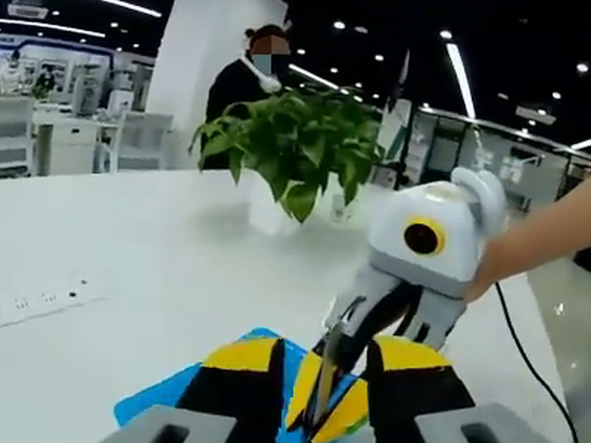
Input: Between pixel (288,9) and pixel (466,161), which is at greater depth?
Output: pixel (466,161)
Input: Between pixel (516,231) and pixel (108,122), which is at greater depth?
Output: pixel (108,122)
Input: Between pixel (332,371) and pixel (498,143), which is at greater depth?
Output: pixel (498,143)
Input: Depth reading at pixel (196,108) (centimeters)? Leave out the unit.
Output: 294
